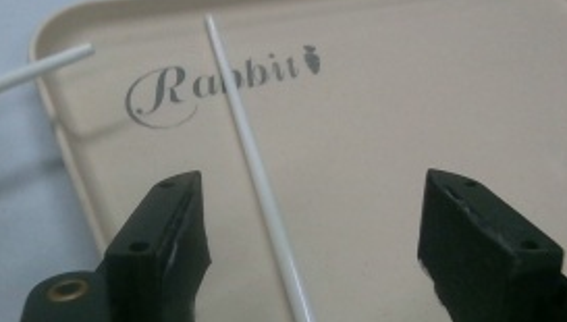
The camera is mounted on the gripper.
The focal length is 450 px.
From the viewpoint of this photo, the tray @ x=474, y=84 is 256 millimetres away.
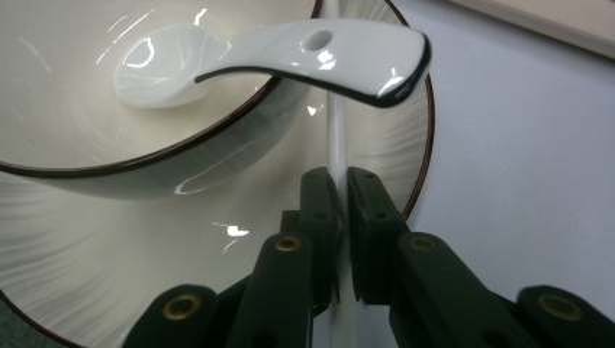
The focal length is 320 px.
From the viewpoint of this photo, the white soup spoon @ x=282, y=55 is 68 millimetres away.
